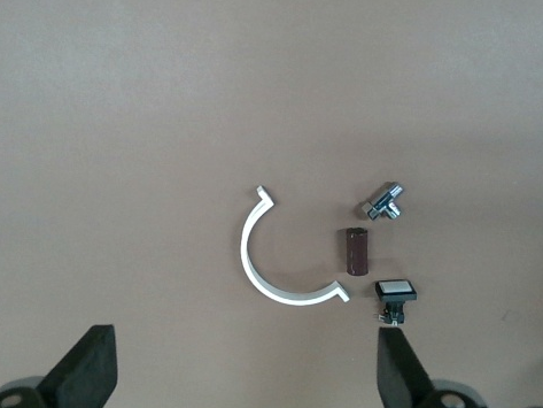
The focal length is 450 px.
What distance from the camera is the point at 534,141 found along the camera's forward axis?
0.600 m

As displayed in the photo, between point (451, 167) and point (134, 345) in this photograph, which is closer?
point (451, 167)

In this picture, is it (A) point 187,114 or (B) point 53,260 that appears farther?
(B) point 53,260

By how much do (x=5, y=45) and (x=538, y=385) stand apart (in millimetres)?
901

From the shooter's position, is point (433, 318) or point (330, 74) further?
point (433, 318)

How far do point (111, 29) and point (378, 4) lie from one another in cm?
33.9

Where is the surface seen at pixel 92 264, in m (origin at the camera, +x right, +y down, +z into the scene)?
(-0.250, 0.085, 0.626)

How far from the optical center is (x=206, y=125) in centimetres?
58.4

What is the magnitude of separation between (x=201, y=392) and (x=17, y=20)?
1.871 feet

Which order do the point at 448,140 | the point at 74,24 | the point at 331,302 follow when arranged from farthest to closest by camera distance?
1. the point at 331,302
2. the point at 448,140
3. the point at 74,24

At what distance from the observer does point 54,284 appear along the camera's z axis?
631 millimetres

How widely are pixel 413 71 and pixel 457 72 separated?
2.30 inches

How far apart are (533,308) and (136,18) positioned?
68.8 cm

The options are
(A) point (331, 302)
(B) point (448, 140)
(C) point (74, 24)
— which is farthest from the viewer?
(A) point (331, 302)

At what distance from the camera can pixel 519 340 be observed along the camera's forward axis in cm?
67.1

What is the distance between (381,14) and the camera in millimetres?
555

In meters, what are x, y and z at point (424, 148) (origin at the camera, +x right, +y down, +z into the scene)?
(0.207, -0.075, 0.598)

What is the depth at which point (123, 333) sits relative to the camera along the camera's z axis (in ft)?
2.138

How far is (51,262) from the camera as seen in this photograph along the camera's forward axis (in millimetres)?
624

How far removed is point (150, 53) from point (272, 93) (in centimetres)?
16.3

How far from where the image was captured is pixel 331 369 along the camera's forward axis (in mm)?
674

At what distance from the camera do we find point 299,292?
64.3cm

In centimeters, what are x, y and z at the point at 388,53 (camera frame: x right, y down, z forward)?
(15.2, -19.5, 56.7)
